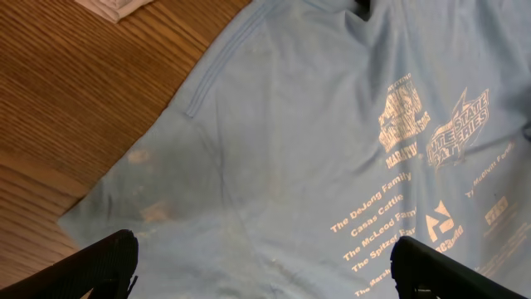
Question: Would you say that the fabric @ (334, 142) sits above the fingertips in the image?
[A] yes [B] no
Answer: [A] yes

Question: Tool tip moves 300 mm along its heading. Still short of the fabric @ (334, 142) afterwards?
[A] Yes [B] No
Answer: [B] No

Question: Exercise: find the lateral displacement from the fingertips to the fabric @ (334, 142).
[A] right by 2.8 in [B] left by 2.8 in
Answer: [A] right by 2.8 in

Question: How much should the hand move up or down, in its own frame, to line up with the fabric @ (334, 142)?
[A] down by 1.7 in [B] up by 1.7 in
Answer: [A] down by 1.7 in

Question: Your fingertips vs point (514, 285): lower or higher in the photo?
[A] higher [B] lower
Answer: [A] higher

